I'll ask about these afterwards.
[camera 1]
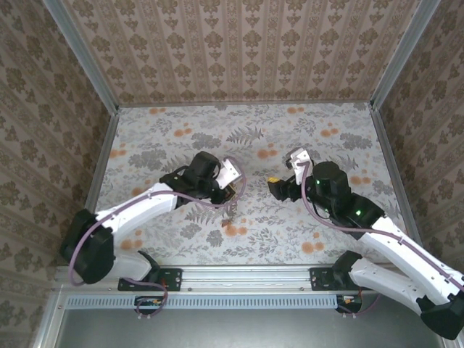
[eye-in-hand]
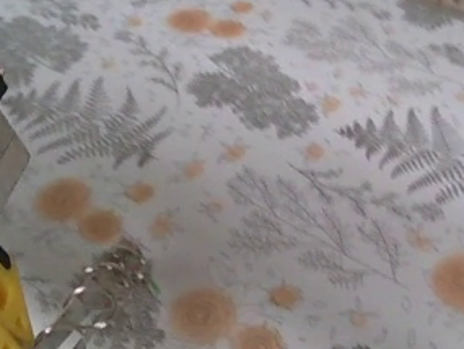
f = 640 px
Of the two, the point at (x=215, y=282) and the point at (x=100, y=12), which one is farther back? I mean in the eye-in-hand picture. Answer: point at (x=100, y=12)
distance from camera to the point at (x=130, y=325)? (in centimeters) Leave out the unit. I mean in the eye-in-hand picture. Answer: 40.0
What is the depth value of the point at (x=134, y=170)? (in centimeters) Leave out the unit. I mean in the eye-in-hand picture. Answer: 49.3
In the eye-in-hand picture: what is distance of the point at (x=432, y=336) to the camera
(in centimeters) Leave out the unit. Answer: 38.0
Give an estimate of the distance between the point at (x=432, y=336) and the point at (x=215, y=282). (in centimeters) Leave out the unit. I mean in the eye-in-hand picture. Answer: 14.2
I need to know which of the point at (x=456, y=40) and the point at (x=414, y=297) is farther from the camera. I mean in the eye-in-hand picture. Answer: point at (x=456, y=40)
